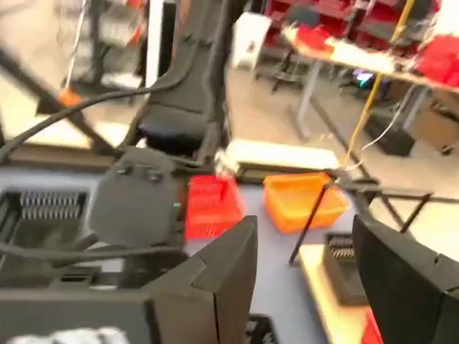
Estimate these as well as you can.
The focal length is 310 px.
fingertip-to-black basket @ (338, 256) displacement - 9 cm to the right, 23 cm down and 30 cm forward
